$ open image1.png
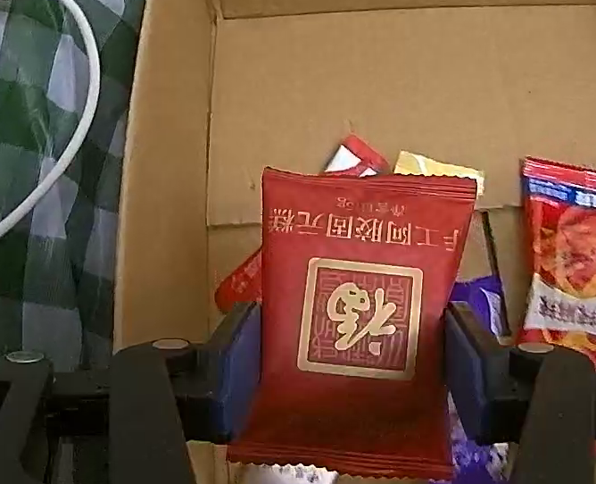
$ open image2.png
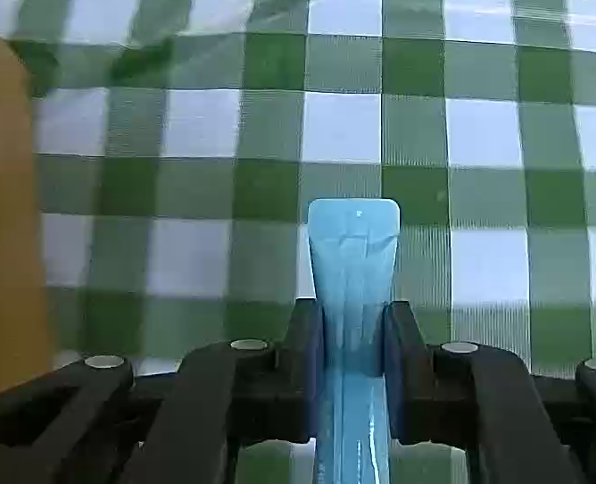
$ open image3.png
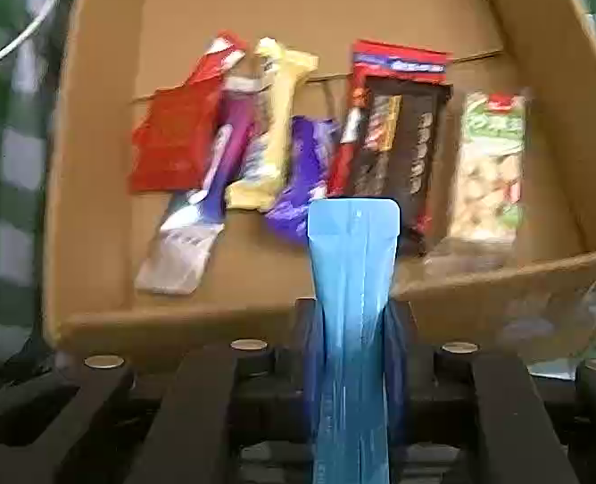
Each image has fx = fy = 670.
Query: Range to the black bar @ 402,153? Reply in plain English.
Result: Depth: 374 millimeters.
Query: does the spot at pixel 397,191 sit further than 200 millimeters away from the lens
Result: yes
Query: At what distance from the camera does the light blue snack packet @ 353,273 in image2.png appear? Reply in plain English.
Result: Its depth is about 151 millimeters.
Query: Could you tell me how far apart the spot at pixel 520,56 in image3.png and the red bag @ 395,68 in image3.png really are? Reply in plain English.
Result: Just about 86 millimeters.
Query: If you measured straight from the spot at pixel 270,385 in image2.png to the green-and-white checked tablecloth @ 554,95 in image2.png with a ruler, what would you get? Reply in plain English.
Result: ~225 millimeters
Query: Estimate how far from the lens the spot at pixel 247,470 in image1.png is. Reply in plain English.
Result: I'd say 262 millimeters.
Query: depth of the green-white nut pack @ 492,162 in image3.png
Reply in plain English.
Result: Its depth is about 363 millimeters.
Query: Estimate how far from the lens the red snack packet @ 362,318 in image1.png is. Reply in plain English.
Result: It's about 152 millimeters away.
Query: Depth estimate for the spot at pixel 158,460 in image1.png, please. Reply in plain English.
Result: Roughly 73 millimeters.
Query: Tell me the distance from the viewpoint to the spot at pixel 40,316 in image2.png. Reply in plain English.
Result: 249 millimeters.
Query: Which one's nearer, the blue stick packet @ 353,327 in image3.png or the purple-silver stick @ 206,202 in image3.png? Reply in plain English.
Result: It's the blue stick packet.
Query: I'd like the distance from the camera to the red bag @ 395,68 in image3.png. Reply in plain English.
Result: 429 millimeters from the camera.
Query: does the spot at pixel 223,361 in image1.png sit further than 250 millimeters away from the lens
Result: no
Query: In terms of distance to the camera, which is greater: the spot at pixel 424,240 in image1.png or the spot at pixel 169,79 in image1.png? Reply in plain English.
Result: The spot at pixel 169,79 in image1.png is the more distant one.
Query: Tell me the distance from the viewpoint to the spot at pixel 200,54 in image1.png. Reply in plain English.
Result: Its depth is about 326 millimeters.
